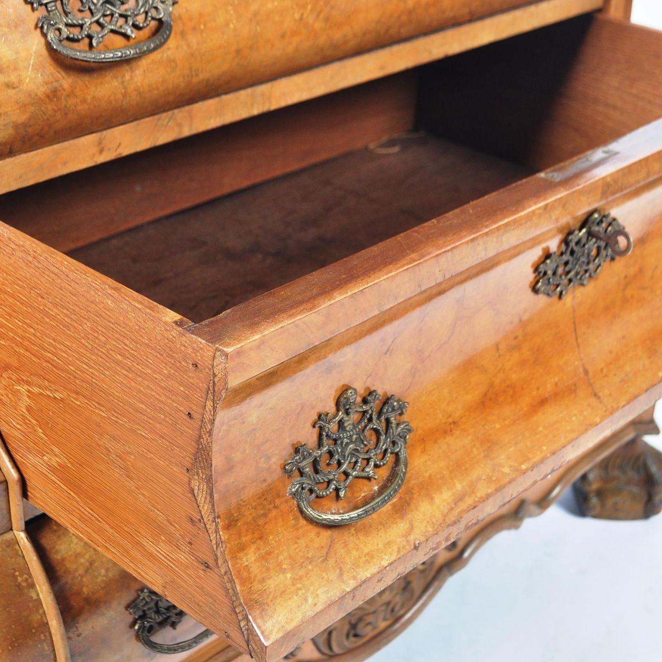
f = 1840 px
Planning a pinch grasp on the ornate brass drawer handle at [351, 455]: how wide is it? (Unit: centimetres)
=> 11 centimeters.
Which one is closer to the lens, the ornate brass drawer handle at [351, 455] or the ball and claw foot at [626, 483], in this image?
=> The ornate brass drawer handle.
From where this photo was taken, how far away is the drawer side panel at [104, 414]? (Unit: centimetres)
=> 133 centimeters.
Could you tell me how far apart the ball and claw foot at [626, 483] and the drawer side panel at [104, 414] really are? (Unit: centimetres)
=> 105 centimeters.
